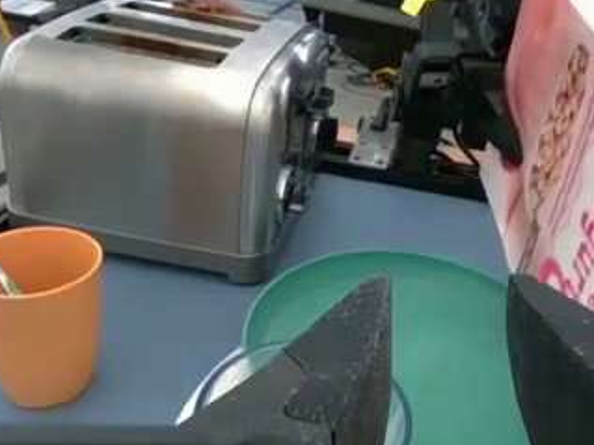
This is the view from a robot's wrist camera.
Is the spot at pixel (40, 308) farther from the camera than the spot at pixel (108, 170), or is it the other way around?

the spot at pixel (108, 170)

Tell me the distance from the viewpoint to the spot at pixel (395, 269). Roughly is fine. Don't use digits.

five hundred fifty-eight millimetres

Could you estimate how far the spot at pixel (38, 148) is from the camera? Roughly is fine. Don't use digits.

five hundred forty-five millimetres

